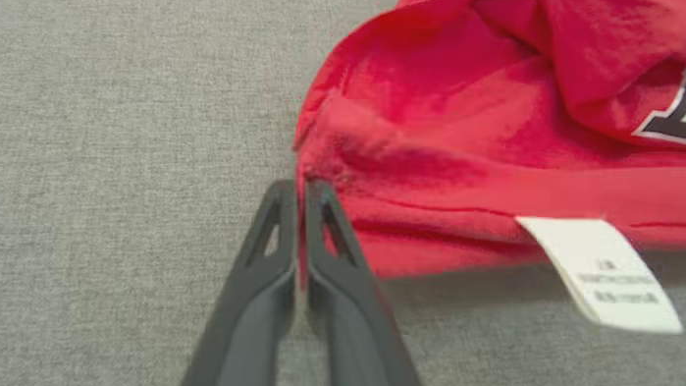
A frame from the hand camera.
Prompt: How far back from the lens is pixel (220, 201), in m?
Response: Approximately 0.162 metres.

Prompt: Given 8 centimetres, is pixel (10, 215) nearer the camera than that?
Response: no

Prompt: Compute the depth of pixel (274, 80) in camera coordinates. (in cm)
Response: 20.1 centimetres, roughly.

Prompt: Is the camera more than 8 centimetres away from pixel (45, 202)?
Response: yes

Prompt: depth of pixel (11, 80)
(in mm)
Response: It's about 176 millimetres away.

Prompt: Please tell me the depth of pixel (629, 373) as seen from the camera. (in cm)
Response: I'd say 16.1 centimetres.

